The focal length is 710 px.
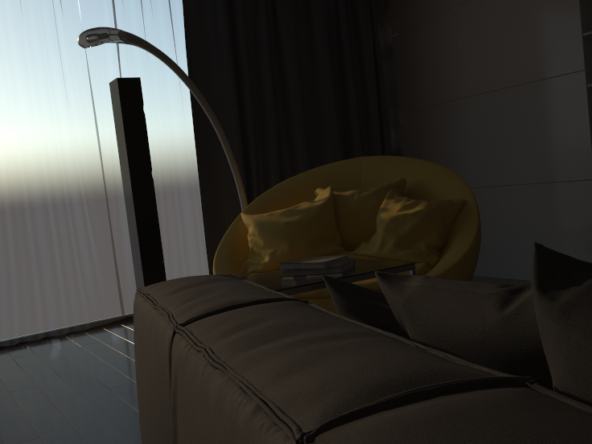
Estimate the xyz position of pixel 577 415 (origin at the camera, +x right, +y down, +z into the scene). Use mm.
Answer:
(243, 168, 597)

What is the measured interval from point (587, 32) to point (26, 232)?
3.91 meters

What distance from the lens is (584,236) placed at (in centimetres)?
454

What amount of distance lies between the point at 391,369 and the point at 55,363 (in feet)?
12.4

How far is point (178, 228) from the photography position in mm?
5551

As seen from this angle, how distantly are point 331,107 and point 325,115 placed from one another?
9 centimetres

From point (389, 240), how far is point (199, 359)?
267cm

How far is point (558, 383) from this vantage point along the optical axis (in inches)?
27.6

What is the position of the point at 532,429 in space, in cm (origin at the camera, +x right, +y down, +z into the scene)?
(19, 16, 54)

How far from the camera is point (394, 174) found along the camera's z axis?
426 centimetres

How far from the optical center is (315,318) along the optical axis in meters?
1.15

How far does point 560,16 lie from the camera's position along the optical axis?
14.7 feet

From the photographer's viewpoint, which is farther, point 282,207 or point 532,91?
point 532,91

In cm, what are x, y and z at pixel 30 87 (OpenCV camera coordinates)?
(-179, -91, 495)

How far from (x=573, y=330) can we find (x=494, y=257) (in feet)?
15.8

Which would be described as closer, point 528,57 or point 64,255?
point 528,57

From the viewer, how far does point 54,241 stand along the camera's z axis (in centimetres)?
503

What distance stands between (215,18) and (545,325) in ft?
16.5

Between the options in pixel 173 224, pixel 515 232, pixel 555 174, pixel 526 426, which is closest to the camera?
pixel 526 426

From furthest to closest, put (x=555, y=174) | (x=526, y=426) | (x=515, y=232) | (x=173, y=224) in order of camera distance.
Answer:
(x=173, y=224), (x=515, y=232), (x=555, y=174), (x=526, y=426)

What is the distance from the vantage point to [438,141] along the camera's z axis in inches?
228

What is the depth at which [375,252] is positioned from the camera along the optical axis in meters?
3.71

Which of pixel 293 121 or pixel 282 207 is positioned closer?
pixel 282 207
